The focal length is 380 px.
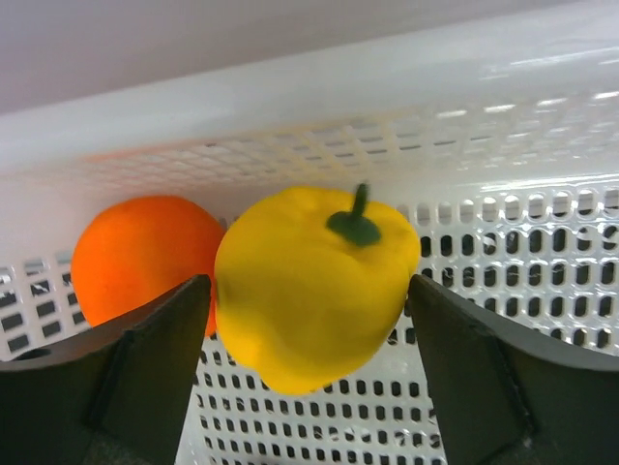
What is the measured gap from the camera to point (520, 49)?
67 millimetres

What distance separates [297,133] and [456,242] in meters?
0.113

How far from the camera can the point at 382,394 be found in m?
0.206

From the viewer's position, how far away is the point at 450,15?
0.159m

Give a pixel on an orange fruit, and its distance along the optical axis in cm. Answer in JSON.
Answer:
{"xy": [140, 257], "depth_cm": 15.4}

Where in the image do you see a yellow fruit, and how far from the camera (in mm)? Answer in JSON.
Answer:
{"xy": [310, 282], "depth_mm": 128}

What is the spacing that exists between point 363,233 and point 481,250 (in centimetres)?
7.2

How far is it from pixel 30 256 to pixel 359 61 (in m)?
0.171

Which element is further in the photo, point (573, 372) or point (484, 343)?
point (484, 343)

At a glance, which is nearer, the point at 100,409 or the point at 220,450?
the point at 100,409

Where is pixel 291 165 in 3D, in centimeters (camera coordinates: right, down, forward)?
(-0.8, -2.5, 13.2)

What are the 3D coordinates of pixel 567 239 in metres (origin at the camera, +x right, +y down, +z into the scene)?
(0.111, 0.001, 0.164)

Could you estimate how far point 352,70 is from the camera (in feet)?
0.244

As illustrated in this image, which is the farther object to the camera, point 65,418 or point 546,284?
point 546,284

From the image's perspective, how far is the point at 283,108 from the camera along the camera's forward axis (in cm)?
8.0

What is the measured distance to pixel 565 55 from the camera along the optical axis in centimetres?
6.6

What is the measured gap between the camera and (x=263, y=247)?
0.134 meters

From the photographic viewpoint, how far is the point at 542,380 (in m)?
0.065

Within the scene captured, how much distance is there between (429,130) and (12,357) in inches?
7.64
